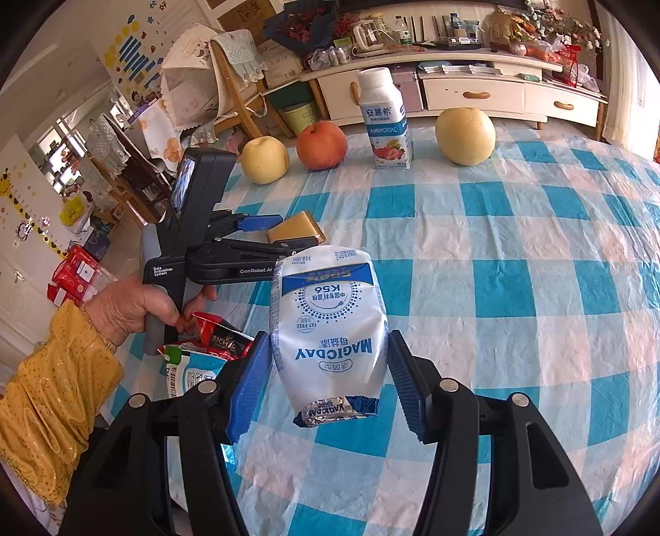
Input: Find the depth of the spot at pixel (312, 56).
Output: 97.8 centimetres from the camera.
Input: Can you tell me which is farther away, the spot at pixel (380, 259) or the spot at pixel (309, 110)?
Output: That's the spot at pixel (309, 110).
Input: Tell me how far into the scene the spot at pixel (280, 477) sits, measured from the camera.
Output: Close to 15.0 centimetres.
Input: i need the depth for the spot at pixel (425, 269)
Output: Depth: 21.7 centimetres.
Input: Which of the spot at pixel (347, 149) or the spot at pixel (234, 414) is the shorter distance from the camera?
Output: The spot at pixel (234, 414) is closer.
